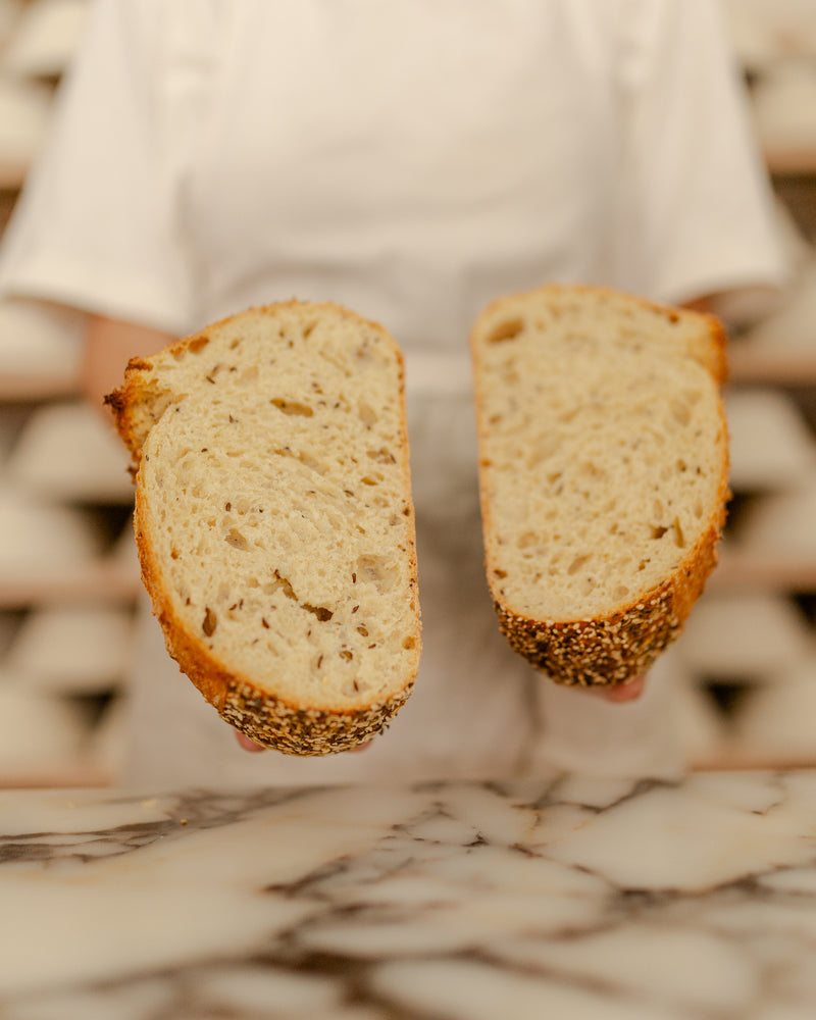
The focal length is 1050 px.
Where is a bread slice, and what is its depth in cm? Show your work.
Location: (281, 521)
Edges: (250, 310), (317, 754)
Size in the image = √((317 - 250)² + (754 - 310)²) = 449 px
Real size ≈ 23.0 cm
Distance from the camera = focal length · real size / size in the image = 1050 · 23.0 / 449 = 53.8 cm
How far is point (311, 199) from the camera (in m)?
0.684
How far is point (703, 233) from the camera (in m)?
0.744
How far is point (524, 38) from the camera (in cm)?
69.0
